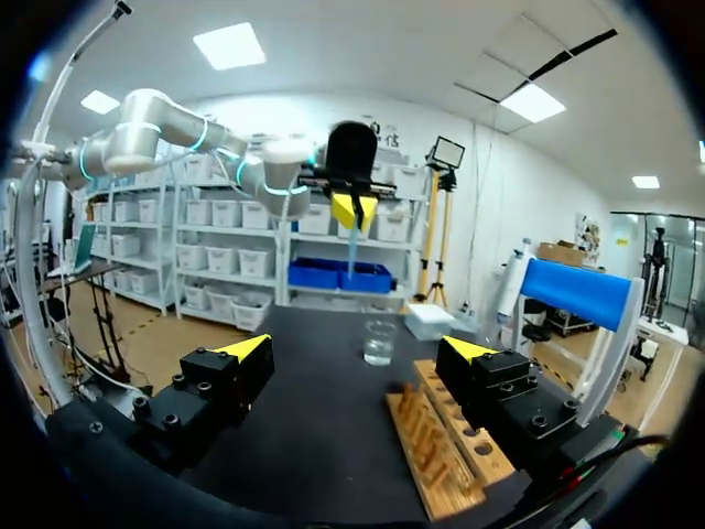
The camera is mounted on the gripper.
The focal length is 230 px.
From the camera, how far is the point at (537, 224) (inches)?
It's 102.5 in away.
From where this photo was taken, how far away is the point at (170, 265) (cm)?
206.1 cm.
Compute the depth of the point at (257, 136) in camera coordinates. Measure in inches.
Its depth is about 66.8 in.
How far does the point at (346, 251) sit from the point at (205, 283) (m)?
That's roughly 1.587 m.
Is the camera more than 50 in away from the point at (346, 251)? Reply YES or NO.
YES
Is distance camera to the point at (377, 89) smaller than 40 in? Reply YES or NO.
NO
